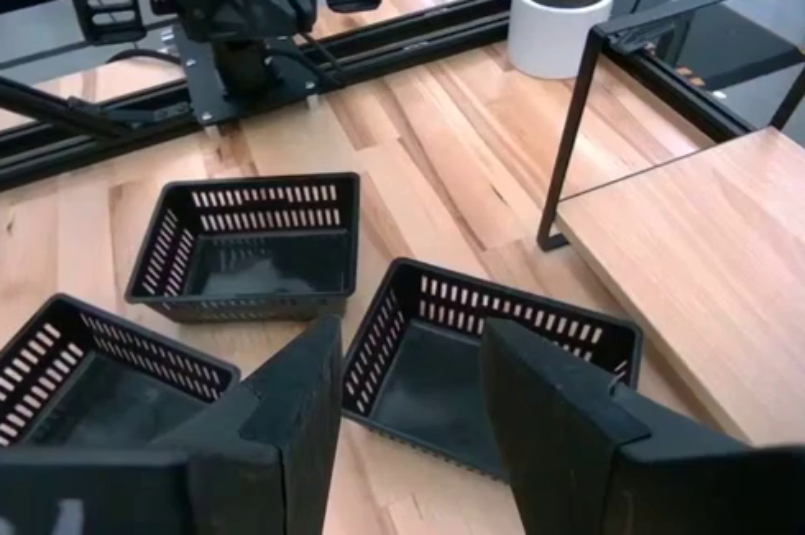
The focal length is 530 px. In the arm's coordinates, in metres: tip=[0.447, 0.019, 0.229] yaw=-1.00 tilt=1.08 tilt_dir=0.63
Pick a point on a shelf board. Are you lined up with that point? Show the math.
Shelf board: at (733, 256)
Going straight down, the gripper lands: below the image
Error right in the image: about 0.204 m
Error up in the image: about 0.160 m
Image right, in the arm's axes = (cos(yaw), sin(yaw)) = (cos(-1.00), sin(-1.00)) = (0.540, -0.841)
Image up, in the arm's axes = (-sin(yaw), cos(yaw)) = (0.841, 0.540)
Move = error right * image right + error up * image up = 0.204 * (0.540, -0.841) + 0.160 * (0.841, 0.540) = (0.245, -0.085) m
New position = tip + move = (0.447, 0.019) + (0.245, -0.085) = (0.692, -0.066) m
Length of the move = sqrt(0.245^2 + (-0.085)^2) = 0.259 m
Lined up (within 0.02 m)? 0.259 >= 0.02, so no
